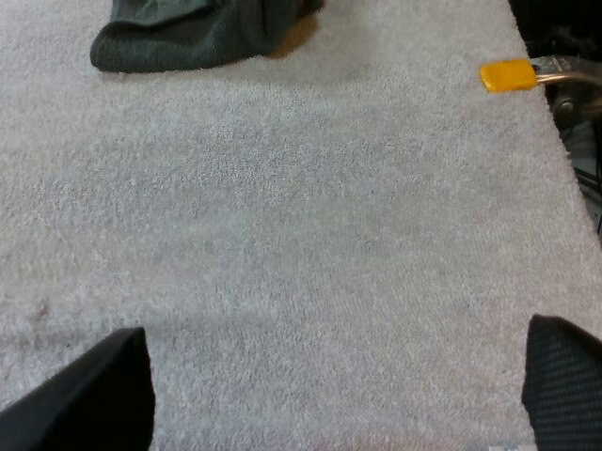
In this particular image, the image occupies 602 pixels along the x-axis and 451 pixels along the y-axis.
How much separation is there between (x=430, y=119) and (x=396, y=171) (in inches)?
1.89

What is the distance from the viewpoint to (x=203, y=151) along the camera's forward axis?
14.66 inches

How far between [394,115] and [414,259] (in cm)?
11.1

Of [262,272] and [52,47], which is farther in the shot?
[52,47]

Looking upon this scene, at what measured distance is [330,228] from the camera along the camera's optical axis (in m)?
0.327

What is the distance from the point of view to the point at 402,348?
280mm

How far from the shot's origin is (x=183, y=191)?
35.5 centimetres

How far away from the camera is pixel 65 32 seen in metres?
0.457

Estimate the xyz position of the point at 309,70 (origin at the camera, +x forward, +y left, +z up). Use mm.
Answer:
(404, -1, 115)

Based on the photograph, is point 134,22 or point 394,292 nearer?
point 394,292

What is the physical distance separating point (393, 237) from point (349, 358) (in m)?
0.077

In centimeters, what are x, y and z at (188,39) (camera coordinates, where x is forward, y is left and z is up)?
(41.1, 8.5, 13.9)

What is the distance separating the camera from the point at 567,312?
0.288 m

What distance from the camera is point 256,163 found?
0.362 m

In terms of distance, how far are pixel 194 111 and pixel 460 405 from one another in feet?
0.839

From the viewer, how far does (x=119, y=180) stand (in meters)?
0.366

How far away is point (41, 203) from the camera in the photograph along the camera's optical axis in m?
0.362

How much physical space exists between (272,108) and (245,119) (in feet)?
0.064

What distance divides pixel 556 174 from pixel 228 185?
195mm

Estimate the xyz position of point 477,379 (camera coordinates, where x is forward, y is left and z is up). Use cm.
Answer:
(27.0, -7.9, -6.8)
